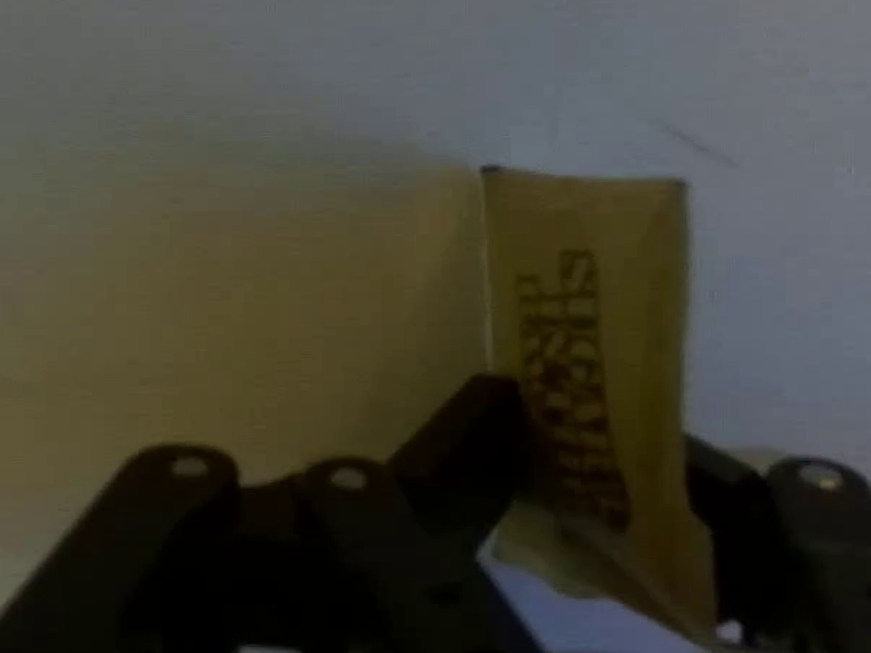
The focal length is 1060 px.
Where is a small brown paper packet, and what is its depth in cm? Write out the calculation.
Position in the image: (590, 325)
Endpoints: (581, 178), (611, 598)
Span in the image = sqrt((611 - 581)^2 + (598 - 178)^2) = 421 px
Actual span ≈ 5.6 cm
Depth = focal length * actual span / span in the image = 1060 * 5.6 / 421 = 14.1 cm
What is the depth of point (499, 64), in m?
0.16
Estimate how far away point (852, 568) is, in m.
0.10
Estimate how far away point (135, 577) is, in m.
0.10
